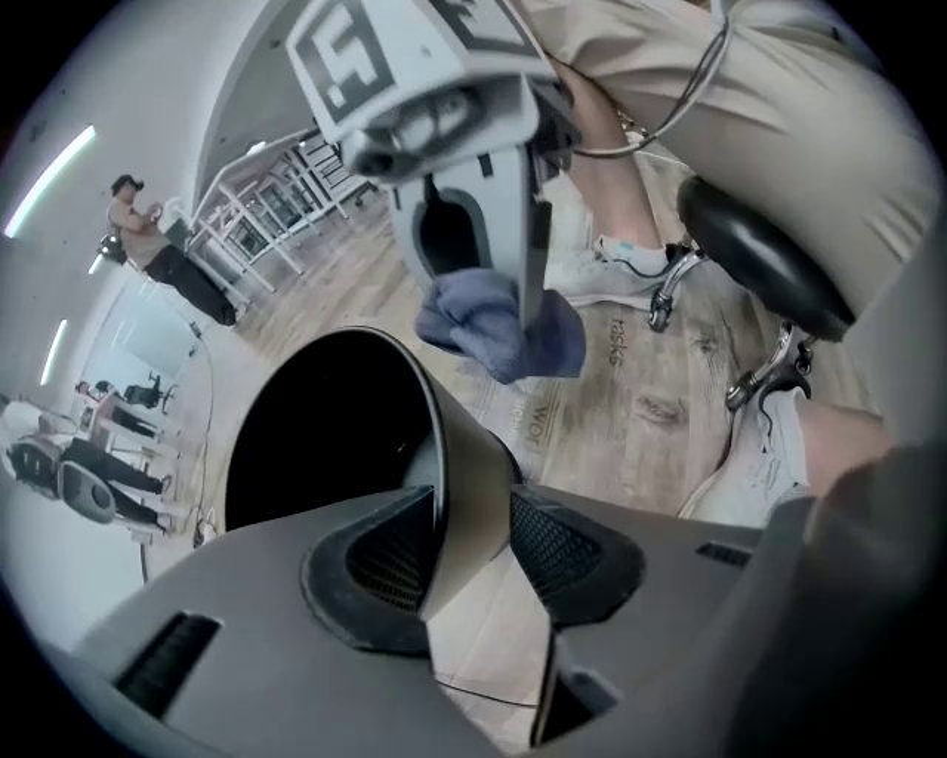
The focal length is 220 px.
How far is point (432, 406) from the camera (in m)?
0.104
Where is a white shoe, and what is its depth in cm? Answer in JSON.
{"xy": [613, 273], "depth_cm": 32.4}
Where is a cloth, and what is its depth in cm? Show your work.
Pixel: (468, 314)
Endpoints: (489, 372), (516, 294)
Apparent size = √((516 − 489)² + (372 − 294)²) = 83 px
Physical size ≈ 3.7 cm
Depth = focal length × physical size ÷ apparent size = 220 × 3.7 ÷ 83 = 9.8 cm
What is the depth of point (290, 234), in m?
2.131
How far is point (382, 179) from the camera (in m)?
0.096
